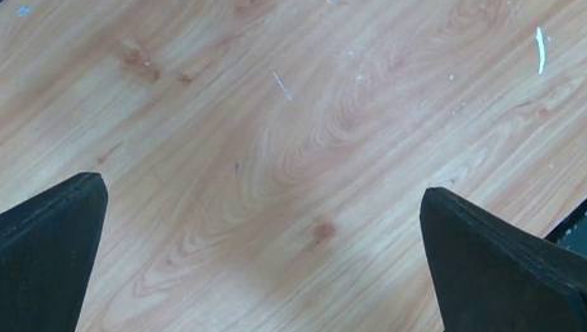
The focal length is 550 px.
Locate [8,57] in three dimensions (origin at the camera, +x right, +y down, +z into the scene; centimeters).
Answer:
(-18.3, -6.9, 33.6)

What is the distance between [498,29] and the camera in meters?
0.40

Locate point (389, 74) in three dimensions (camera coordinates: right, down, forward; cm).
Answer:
(6.8, -6.5, 38.7)

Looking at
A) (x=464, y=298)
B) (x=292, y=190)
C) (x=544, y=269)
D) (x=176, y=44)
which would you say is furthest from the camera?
(x=292, y=190)

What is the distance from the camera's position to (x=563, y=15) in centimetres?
40.9

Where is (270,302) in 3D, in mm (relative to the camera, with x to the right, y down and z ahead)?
(-16, 93, 386)

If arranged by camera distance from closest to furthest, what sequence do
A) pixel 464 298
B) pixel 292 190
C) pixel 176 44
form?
1. pixel 464 298
2. pixel 176 44
3. pixel 292 190

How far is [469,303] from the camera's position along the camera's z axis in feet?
0.38

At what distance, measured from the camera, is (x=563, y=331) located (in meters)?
0.08

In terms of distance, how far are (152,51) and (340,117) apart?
135mm

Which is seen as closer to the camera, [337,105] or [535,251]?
[535,251]

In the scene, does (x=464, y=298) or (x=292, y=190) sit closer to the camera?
(x=464, y=298)

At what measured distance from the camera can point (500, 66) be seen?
1.322ft

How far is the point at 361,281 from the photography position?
39.8cm

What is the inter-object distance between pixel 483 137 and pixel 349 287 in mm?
145

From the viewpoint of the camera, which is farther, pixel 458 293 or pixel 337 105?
pixel 337 105

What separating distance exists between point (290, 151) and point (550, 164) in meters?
0.20

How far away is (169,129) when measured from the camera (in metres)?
0.36

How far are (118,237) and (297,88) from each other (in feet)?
0.51

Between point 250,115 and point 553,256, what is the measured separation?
287 millimetres

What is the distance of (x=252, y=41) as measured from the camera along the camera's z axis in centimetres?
36.6

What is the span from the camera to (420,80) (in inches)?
15.44

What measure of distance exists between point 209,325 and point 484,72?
10.41 inches
